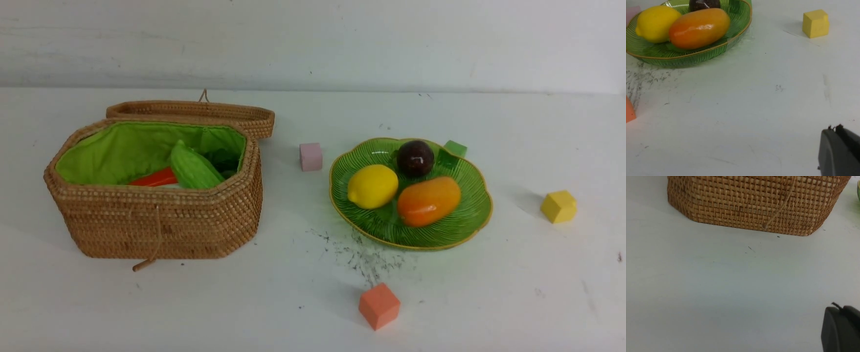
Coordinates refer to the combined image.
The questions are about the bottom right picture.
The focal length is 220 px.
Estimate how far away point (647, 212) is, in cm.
30.4
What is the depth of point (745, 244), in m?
0.315
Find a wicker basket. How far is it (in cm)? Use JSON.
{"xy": [754, 203], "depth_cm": 30.1}
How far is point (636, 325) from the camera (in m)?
0.192
